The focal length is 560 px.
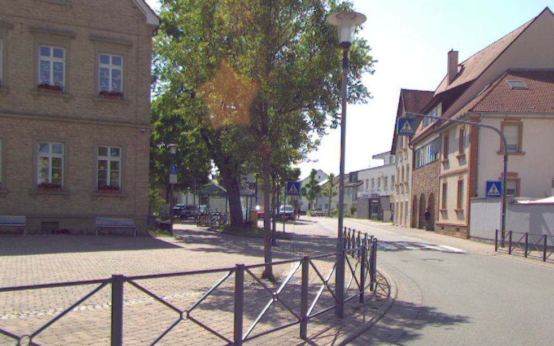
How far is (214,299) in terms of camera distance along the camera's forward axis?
909cm

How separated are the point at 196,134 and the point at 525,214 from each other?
18.4 metres

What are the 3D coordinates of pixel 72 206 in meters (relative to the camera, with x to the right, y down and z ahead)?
(-9.26, 1.49, 25.15)

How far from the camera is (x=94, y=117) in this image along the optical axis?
83.9ft

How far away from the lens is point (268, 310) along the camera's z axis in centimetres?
841

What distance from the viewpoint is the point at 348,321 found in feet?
26.0

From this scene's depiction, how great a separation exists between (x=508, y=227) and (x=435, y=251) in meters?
3.95

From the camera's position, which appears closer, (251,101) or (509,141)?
(251,101)

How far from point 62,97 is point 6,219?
5.71 metres

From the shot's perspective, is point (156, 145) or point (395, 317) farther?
point (156, 145)

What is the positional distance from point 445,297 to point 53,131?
788 inches

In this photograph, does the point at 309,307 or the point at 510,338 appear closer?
the point at 510,338

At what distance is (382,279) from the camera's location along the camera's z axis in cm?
1267

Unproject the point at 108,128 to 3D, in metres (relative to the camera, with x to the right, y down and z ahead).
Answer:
(-7.78, -1.94, 25.97)

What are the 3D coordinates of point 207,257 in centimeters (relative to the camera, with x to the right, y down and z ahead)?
(-196, 227, 1548)

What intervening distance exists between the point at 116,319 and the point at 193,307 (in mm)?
1533

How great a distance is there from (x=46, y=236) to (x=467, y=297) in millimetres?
15050

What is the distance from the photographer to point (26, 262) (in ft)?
40.9

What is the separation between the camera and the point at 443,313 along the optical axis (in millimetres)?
8811

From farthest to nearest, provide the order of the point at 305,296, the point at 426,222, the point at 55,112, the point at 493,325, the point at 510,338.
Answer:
the point at 426,222, the point at 55,112, the point at 305,296, the point at 493,325, the point at 510,338

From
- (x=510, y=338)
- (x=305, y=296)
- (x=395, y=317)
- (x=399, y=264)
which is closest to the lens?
(x=510, y=338)

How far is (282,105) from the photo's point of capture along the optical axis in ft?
41.7

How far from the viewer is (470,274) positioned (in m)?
14.0
